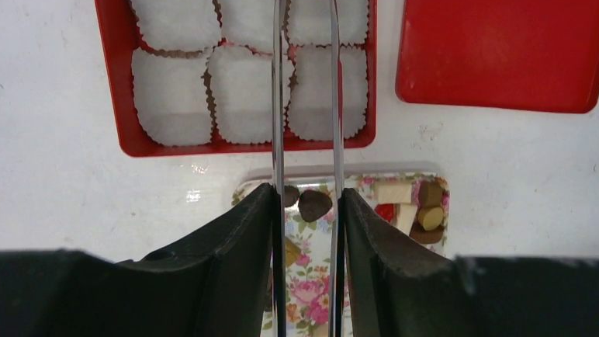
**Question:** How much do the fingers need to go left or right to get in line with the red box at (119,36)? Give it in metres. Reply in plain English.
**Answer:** The left/right displacement of the red box at (119,36) relative to the tool tip is 0.151m to the left.

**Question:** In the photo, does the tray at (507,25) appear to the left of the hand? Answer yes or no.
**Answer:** no

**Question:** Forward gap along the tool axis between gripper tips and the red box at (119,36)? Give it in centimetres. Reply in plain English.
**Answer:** In the gripper's forward direction, the gap from the tips to the red box at (119,36) measures 15.0cm.

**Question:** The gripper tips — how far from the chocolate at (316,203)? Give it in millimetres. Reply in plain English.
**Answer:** Straight-line range from the fingertips to the chocolate at (316,203): 176mm.

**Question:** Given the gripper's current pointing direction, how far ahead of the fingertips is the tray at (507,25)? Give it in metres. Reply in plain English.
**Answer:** Projected onto the approach axis, the distance from the fingertips to the tray at (507,25) comes to 0.209m.

